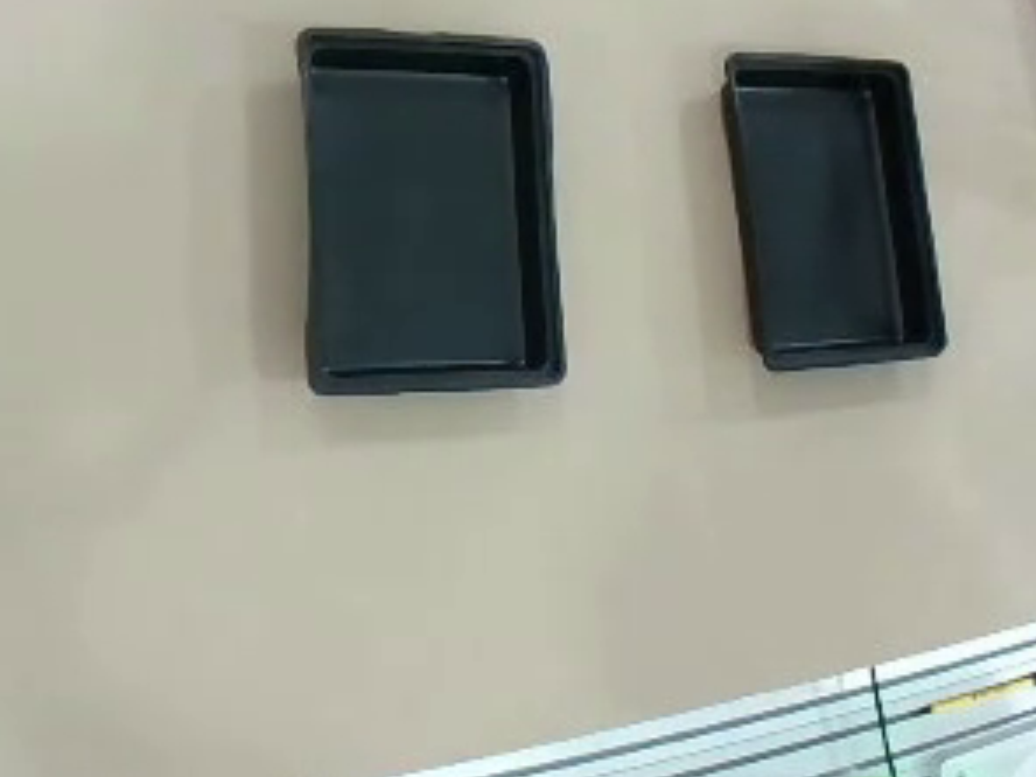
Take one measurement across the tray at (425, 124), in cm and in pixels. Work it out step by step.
Actual size ≈ 12.7 cm
Edges: (313, 214), (551, 208)
Apparent size = √((551 − 313)² + (214 − 208)²) = 238 px
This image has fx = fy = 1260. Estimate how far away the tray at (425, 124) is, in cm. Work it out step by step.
Depth = focal length × actual size / apparent size = 1260 × 12.7 / 238 = 67.2 cm
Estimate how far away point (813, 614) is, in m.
0.75
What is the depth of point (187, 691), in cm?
62.5
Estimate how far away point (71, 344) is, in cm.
61.0
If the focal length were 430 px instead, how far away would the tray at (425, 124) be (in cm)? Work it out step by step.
Depth = focal length × actual size / apparent size = 430 × 12.7 / 238 = 22.9 cm
